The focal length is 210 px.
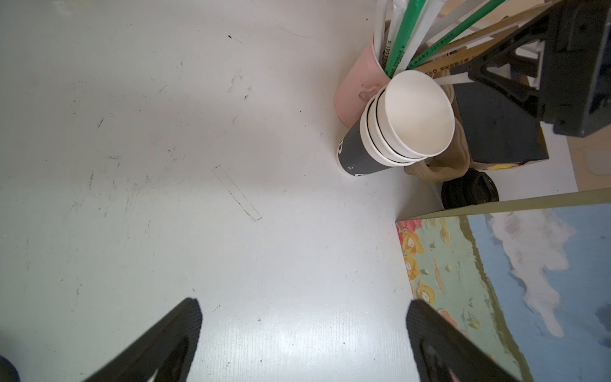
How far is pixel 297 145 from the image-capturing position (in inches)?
12.86

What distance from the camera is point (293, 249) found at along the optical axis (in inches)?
11.74

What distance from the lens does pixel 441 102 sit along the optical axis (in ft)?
0.760

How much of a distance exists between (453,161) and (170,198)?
0.424 metres

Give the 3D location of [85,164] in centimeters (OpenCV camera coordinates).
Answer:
(-25.7, -2.9, 25.0)

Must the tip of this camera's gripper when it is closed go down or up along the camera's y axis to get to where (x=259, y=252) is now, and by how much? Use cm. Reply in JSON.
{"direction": "down", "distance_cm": 2.7}

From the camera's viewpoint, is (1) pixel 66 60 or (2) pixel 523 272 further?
(1) pixel 66 60

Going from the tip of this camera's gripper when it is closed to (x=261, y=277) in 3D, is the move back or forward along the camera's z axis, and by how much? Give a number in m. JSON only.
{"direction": "forward", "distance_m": 0.185}

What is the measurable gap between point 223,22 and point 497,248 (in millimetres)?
439

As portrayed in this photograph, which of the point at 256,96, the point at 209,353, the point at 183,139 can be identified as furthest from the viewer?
the point at 256,96

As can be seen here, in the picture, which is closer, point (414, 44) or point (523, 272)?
point (523, 272)

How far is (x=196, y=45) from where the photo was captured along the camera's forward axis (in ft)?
1.021

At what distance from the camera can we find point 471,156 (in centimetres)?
35.0

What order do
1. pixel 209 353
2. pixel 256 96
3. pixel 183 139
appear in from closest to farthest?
pixel 209 353 < pixel 183 139 < pixel 256 96

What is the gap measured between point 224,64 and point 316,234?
273 mm

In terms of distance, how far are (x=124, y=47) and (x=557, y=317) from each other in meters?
0.520

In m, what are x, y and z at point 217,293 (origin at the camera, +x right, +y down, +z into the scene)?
(-0.108, 0.118, 0.264)

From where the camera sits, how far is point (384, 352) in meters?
0.308

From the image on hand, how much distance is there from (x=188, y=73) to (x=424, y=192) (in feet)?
1.362

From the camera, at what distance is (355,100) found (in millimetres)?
308

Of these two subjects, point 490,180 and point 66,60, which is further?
point 490,180

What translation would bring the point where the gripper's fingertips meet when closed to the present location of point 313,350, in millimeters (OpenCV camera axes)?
(13, 148, 187)

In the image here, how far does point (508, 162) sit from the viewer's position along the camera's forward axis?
372 mm

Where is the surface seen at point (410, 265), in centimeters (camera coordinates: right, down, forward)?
(16.3, 10.7, 32.6)

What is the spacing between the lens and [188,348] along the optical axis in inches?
3.38

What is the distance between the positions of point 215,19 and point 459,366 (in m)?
0.434

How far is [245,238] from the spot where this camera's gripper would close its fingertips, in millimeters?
204
